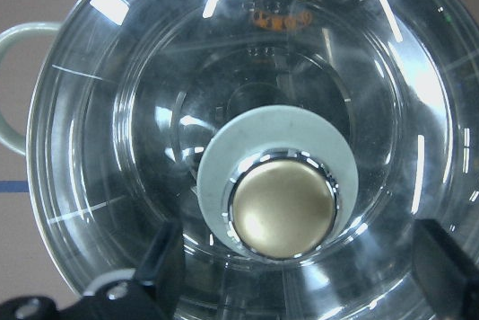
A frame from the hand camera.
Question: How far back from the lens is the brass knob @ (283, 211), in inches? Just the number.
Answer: 6.1

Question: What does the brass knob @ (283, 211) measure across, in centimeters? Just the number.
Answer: 3.9

